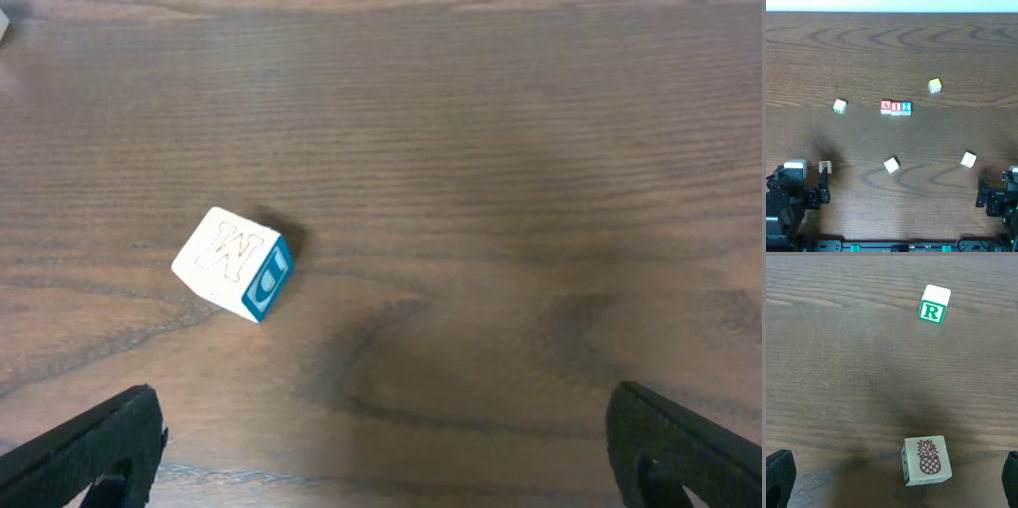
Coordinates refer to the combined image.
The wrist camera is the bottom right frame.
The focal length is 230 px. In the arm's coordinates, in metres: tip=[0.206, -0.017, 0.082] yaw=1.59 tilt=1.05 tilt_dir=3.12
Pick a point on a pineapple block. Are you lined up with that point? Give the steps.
Pineapple block: at (927, 461)
Going straight down, the gripper lands at: (885, 494)
Gap right in the image ≈ 0.026 m
Gap up in the image ≈ 0.018 m
Image right, in the arm's axes = (cos(yaw), sin(yaw)) = (cos(1.59), sin(1.59)) = (-0.019, 1.000)
Image up, in the arm's axes = (-sin(yaw), cos(yaw)) = (-1.000, -0.019)
Move = gap right × image right + gap up × image up = 0.026 × (-0.019, 1.000) + 0.018 × (-1.000, -0.019) = (-0.018, 0.026) m
Goal = tip + move = (0.206, -0.017) + (-0.018, 0.026) = (0.188, 0.009) m
Distance to move = √((-0.018)² + 0.026²) = 0.032 m
Lined up (within 0.02 m)? 0.032 ≥ 0.02, so no
